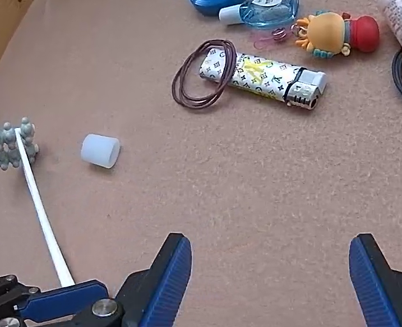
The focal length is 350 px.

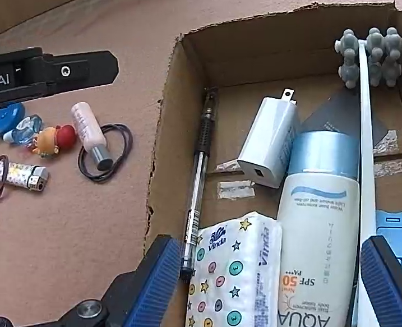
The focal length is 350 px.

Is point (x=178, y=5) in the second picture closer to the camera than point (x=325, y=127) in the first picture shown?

no

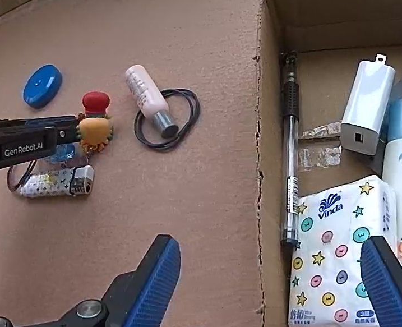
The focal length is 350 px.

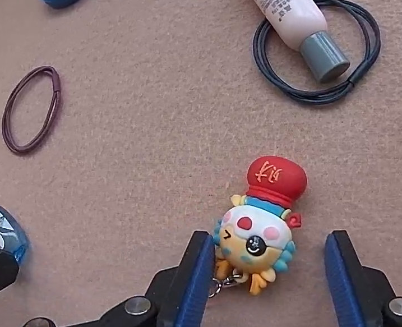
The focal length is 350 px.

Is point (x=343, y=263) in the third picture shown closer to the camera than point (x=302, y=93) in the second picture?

yes

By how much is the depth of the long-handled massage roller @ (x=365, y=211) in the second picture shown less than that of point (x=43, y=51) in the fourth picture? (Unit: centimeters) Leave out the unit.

3.5

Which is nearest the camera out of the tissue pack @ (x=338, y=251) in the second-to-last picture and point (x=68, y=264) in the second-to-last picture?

tissue pack @ (x=338, y=251) in the second-to-last picture

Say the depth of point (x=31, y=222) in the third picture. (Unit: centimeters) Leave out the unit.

28.1

